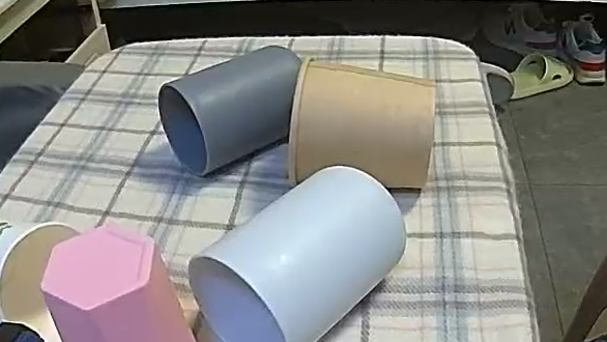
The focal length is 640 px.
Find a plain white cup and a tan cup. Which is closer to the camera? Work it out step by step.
Plain white cup: at (309, 257), depth ~ 29.8 cm
Tan cup: at (355, 117), depth ~ 39.2 cm
Compare the depths: 29.8 < 39.2
Closer to the camera: plain white cup
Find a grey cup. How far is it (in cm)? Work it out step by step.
Position in the image: (223, 112)
Endpoints: (220, 63), (254, 151)
Apparent size = sqrt((254 - 220)**2 + (151 - 63)**2) = 94 px
True size ~ 6.8 cm
Distance from the camera = focal length * true size / apparent size = 640 * 6.8 / 94 = 46.3 cm
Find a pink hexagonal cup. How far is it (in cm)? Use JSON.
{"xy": [108, 290], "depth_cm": 23.8}
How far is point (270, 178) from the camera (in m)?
0.454
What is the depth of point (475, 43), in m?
1.693
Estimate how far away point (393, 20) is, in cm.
165.0
